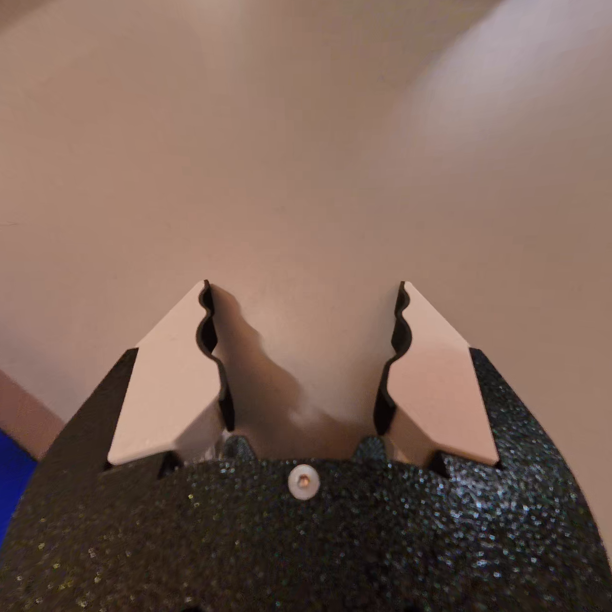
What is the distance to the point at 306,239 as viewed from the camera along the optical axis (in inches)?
6.15

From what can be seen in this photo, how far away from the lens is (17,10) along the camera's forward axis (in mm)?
199

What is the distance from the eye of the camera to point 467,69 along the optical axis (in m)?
0.185

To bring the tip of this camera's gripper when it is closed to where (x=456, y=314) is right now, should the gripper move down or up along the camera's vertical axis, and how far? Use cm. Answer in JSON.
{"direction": "down", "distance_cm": 1.9}

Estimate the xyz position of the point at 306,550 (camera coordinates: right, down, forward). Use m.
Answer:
(0.000, 0.040, 0.042)

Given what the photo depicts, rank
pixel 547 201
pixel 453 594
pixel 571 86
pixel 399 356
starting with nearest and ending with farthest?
pixel 453 594 < pixel 399 356 < pixel 547 201 < pixel 571 86

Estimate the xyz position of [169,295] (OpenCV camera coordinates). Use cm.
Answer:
(-7.9, -0.6, 14.8)

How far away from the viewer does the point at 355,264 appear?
0.153 metres

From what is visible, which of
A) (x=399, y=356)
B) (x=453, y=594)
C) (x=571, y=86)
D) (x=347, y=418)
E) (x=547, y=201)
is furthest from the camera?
(x=571, y=86)

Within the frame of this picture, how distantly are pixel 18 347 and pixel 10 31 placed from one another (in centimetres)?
24.5

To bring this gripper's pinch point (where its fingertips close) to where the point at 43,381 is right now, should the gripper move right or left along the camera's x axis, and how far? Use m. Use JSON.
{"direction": "left", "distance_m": 0.140}

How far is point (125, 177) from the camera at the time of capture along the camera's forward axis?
6.53 inches

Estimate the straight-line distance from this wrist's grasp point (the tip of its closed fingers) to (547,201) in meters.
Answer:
0.160

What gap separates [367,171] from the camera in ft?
0.547

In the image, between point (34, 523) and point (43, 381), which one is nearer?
point (34, 523)

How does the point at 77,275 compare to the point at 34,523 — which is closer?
the point at 34,523

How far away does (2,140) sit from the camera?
0.564ft

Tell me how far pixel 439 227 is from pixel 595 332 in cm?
10.2

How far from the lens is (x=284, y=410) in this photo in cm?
13.4

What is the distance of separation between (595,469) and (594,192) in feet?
0.532

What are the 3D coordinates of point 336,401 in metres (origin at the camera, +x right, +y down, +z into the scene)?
(0.016, 0.050, 0.135)

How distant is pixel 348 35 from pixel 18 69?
0.242 metres

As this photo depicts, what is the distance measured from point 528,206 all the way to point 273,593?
21.6 centimetres

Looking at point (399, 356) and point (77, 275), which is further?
point (77, 275)

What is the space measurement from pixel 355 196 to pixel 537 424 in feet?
0.467

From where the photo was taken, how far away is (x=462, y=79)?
183 mm

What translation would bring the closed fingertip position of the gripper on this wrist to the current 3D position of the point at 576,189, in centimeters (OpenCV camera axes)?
(17.2, -6.0, 1.0)
